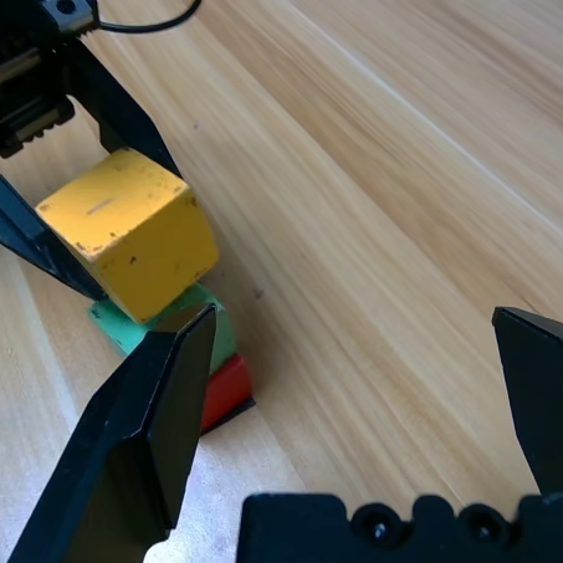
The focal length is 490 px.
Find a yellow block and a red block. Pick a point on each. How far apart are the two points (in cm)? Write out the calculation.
Yellow block: at (131, 220), depth ≈ 16.5 cm
Red block: at (230, 384), depth ≈ 23.7 cm
Difference in the image plane ≈ 7.1 cm
Depth difference = 23.7 - 16.5 = 7.2 cm
Total distance = √(difference in the image plane² + depth difference²) = √(7.1² + 7.2²) = 10.1 cm
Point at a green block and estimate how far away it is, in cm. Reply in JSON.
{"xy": [119, 328], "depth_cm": 19.7}
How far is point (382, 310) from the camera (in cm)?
28.5
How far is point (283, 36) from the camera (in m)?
0.44
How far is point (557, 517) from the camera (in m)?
0.06
